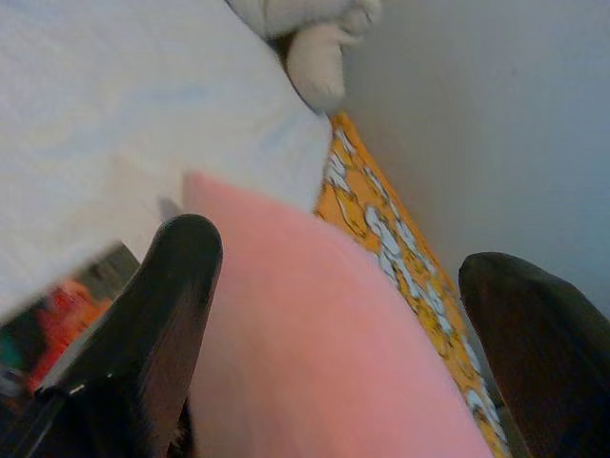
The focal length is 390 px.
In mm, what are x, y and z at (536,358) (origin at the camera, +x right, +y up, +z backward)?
(44, -24, -74)

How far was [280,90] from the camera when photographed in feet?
2.891

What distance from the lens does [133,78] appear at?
434 mm

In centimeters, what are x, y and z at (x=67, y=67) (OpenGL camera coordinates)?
(-22.0, 15.0, -35.5)

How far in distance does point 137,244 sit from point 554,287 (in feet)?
1.004

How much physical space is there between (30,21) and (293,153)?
0.462 metres

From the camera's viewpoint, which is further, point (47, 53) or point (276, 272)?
point (47, 53)

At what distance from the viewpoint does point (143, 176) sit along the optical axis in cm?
36.8

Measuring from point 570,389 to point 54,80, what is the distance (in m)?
0.407

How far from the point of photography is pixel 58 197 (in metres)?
0.281

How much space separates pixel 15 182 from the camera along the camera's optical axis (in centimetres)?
26.0

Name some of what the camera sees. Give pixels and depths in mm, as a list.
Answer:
- pillow (314,362): 220 mm

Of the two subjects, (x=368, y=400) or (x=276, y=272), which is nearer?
(x=368, y=400)

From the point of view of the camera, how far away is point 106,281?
0.895ft

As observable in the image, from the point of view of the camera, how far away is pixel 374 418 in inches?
7.84

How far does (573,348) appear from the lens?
6.5 centimetres

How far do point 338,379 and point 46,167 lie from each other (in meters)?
0.255

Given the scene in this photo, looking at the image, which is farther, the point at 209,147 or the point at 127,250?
the point at 209,147
